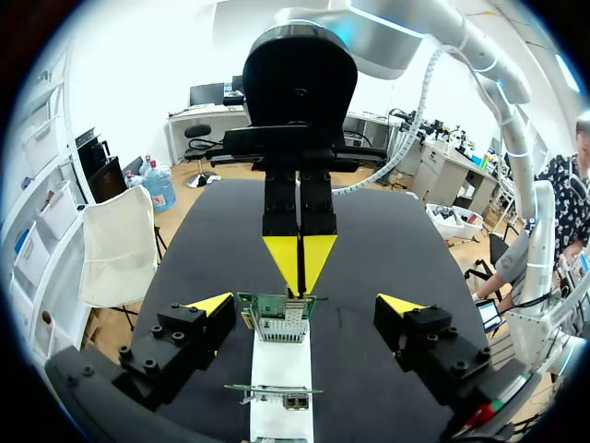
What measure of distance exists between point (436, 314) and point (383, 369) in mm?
237

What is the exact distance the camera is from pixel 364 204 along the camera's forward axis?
52.4cm

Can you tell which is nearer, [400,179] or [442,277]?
[442,277]

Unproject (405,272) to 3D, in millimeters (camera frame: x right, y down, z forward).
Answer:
(210, 97, 356)

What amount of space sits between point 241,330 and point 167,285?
0.166 meters

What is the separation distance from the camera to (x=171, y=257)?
12.84 inches

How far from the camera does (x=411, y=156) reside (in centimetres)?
203.9

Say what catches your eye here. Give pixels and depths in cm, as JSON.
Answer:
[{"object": "white rack", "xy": [281, 365], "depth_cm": 21.1}, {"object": "end network card", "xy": [277, 321], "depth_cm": 17.6}]

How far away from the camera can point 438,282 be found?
338mm

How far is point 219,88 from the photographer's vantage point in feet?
6.842

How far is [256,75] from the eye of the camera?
0.279 ft

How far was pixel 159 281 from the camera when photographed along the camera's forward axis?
0.281 m

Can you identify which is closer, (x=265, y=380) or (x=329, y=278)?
(x=265, y=380)

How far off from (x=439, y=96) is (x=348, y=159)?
3.326 m

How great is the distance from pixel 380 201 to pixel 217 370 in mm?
568

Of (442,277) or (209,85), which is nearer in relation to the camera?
(442,277)

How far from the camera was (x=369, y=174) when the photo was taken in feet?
7.944

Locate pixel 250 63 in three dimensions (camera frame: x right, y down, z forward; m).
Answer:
(-0.030, -0.092, 0.078)
